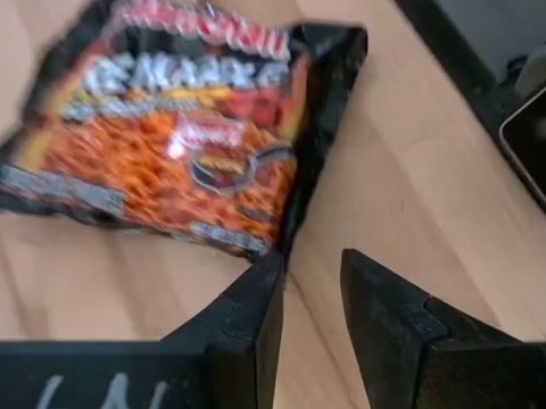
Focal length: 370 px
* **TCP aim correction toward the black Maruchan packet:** Left: 0.053 m, up: 0.030 m.
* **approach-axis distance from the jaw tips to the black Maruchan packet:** 0.046 m.
